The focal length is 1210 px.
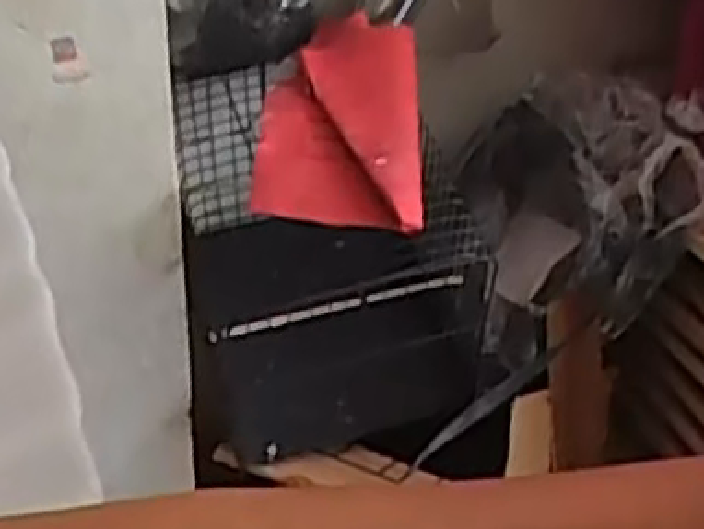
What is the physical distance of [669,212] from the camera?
857mm

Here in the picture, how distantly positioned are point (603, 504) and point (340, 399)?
520 mm

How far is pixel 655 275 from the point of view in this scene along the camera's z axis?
85.4 cm

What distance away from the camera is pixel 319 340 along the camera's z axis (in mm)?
866

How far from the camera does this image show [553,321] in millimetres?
832

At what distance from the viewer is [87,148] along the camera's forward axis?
78.3 cm

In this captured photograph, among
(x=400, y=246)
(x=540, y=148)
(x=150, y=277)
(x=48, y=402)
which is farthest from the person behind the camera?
(x=540, y=148)

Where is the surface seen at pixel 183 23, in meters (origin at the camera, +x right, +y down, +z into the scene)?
(-0.117, -0.168, 0.861)

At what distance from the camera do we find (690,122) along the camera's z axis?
844 mm

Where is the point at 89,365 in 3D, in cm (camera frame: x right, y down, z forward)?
(-19.0, 7.4, 89.0)

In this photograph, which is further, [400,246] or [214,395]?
[214,395]

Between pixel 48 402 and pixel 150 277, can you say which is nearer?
pixel 48 402

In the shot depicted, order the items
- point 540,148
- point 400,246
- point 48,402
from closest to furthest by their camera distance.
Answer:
point 48,402, point 400,246, point 540,148

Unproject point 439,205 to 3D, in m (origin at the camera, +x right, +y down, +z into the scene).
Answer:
(0.057, -0.038, 0.787)

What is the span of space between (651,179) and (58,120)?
0.40 m

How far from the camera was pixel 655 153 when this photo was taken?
0.83m

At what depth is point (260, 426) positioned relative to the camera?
0.92 m

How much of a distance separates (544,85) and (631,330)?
0.20 metres

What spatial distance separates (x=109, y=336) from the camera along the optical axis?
2.879 ft

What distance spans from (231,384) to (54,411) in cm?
46.7

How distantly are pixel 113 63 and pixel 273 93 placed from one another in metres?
0.14

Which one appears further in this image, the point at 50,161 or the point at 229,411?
the point at 229,411

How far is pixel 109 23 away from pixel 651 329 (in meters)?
0.45
